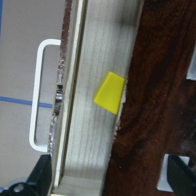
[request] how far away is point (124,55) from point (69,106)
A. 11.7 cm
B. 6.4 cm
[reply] A
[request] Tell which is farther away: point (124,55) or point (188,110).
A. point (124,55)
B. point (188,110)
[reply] A
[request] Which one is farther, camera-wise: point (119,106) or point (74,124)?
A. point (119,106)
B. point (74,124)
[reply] B
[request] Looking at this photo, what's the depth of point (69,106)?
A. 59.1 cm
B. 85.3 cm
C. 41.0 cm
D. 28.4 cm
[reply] D
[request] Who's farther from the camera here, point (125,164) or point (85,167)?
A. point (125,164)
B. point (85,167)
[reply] B
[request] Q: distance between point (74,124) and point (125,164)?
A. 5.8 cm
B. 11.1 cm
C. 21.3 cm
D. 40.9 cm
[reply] B
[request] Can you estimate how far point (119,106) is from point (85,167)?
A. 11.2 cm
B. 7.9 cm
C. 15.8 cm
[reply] C
